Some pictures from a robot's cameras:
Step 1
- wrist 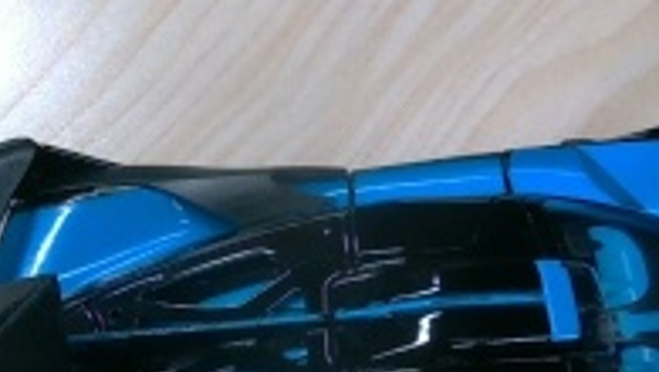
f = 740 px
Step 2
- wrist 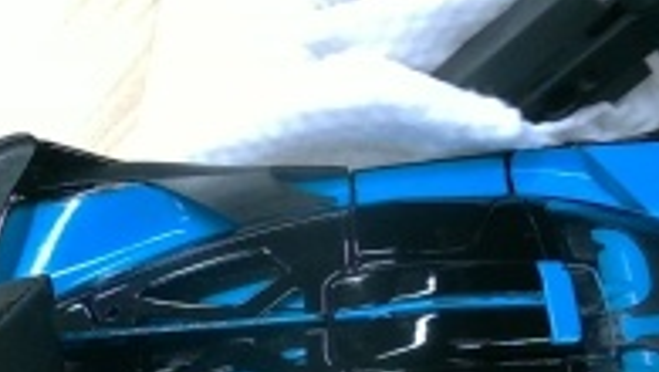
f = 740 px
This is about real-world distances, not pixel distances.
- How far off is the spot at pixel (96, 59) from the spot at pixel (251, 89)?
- I get 6.0 centimeters.
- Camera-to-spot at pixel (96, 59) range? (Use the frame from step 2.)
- Close to 17.0 centimeters.
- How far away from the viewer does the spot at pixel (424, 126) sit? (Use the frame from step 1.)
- Roughly 15.3 centimeters from the viewpoint.
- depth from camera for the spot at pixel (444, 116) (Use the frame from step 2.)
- 11.5 centimeters, roughly.
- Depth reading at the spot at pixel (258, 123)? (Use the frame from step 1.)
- Roughly 15.7 centimeters from the viewpoint.
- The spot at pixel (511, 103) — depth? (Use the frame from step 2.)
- Depth: 11.8 centimeters.
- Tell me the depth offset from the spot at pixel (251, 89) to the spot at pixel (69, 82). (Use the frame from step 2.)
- 4.0 centimeters farther.
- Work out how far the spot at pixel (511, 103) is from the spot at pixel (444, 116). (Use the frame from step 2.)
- Close to 1.2 centimeters.
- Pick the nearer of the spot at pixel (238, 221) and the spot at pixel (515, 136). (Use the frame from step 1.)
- That's the spot at pixel (238, 221).
